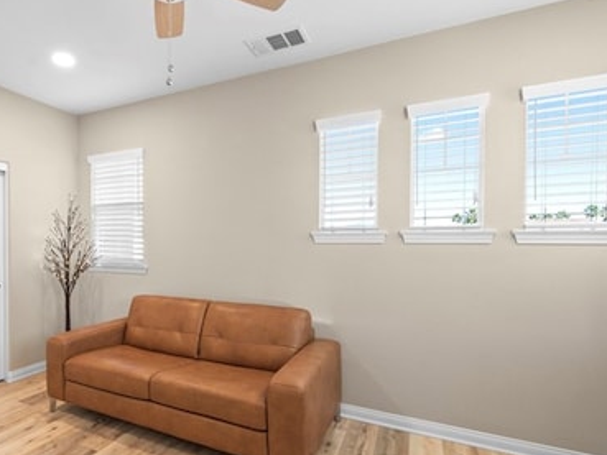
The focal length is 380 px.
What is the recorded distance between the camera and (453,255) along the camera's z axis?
288cm

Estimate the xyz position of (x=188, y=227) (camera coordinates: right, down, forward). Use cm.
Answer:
(-112, 0, 345)

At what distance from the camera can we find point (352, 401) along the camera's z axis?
9.90 ft

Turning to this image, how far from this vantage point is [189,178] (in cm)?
346

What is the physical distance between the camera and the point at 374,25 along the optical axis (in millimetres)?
2789

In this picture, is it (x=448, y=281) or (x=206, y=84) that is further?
(x=206, y=84)

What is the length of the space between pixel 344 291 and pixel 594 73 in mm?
1975

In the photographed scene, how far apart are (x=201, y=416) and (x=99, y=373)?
2.84 feet

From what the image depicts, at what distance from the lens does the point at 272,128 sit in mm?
3244

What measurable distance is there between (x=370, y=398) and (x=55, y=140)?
391 centimetres

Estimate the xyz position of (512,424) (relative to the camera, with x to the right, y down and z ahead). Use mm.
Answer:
(1247, 1252, 2753)

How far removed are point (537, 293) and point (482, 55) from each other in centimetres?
157

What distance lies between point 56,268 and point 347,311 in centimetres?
299

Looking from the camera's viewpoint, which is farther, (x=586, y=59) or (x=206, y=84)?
(x=206, y=84)

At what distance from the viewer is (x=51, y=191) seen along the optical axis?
11.8 feet

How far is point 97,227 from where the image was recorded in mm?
3819

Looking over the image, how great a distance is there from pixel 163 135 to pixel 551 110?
2966 millimetres

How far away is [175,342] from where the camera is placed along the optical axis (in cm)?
297

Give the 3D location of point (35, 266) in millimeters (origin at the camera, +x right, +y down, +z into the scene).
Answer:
(-2769, 409, 3387)

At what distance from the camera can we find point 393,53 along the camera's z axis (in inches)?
119
